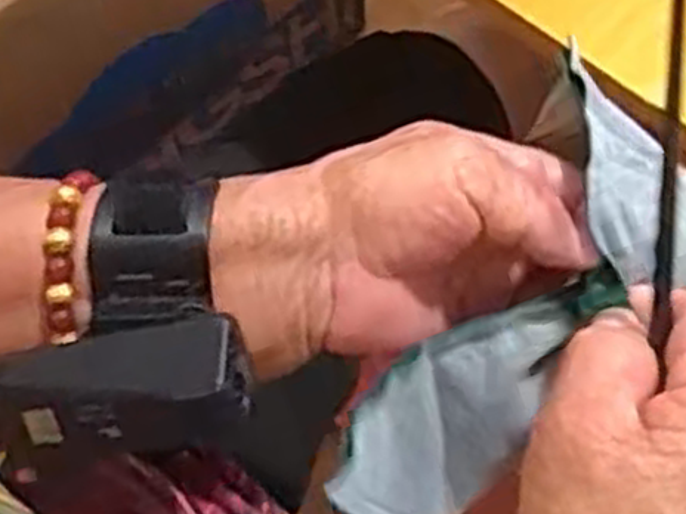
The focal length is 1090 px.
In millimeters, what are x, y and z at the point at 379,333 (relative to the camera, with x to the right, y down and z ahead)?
(12, 24, 343)

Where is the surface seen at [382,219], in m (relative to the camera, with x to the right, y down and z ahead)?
(0.012, -0.011, 0.328)

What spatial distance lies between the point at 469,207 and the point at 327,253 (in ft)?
0.148

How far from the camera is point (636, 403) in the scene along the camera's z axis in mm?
292

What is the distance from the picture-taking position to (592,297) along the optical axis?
0.337 meters

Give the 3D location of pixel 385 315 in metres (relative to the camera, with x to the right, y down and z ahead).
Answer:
(0.013, 0.018, 0.341)

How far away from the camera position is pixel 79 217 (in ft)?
1.063

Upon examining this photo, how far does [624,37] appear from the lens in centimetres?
43.4

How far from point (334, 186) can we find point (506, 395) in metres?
0.085

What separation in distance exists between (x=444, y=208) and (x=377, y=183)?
0.070 ft

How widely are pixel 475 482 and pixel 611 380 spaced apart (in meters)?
0.094

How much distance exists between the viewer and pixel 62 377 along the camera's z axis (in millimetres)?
300

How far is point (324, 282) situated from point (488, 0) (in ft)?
0.585

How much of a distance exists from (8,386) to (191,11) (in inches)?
20.64

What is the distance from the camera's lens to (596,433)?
282 mm

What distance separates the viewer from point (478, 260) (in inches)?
14.63

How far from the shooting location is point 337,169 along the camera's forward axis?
1.093 feet

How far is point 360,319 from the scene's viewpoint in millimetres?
338
